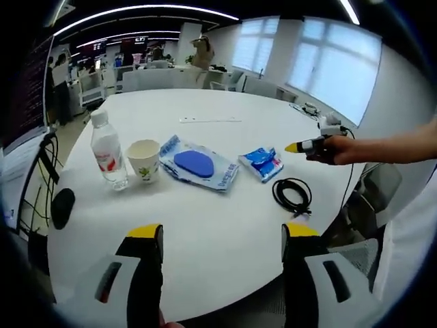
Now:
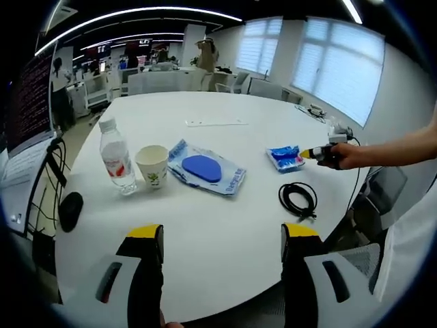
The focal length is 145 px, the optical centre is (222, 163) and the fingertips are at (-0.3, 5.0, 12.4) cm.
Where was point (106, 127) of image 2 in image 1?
[97, 120]
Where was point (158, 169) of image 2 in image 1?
[150, 164]
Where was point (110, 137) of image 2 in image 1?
[101, 130]
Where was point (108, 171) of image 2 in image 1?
[100, 165]
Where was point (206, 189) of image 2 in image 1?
[198, 185]
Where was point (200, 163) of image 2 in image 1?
[192, 158]
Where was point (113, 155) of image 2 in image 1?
[104, 149]
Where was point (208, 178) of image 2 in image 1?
[200, 173]
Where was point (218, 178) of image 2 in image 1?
[210, 174]
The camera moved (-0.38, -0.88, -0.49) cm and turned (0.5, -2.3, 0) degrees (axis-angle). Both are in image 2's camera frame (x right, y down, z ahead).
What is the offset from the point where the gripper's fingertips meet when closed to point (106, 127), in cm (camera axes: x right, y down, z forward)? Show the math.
Match in image 1: (97, 120)
Lens distortion: too large to triangulate
Depth: about 17.4 cm
Right of the camera: about -19.1 cm
Down from the camera: about -5.9 cm
From the fingertips = (right, down, depth) - fingertips = (-19.1, -5.9, 17.4) - (-0.3, 5.0, 12.4) = (-18.8, -10.9, 5.0) cm
Would the fingertips close on that exact spot? no
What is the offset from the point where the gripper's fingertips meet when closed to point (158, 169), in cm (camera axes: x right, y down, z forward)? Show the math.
Match in image 1: (150, 164)
Lens distortion: small
With the camera's turn undone = (150, 164) rotated by (-0.5, 2.3, 0) degrees = (157, 165)
Parallax in y = 165 - 169 = -4 px, too small to triangulate
Depth: about 26.6 cm
Right of the camera: about -12.6 cm
Down from the camera: about 1.3 cm
From the fingertips = (right, down, depth) - fingertips = (-12.6, 1.3, 26.6) - (-0.3, 5.0, 12.4) = (-12.3, -3.7, 14.2) cm
Would the fingertips close on that exact spot? no
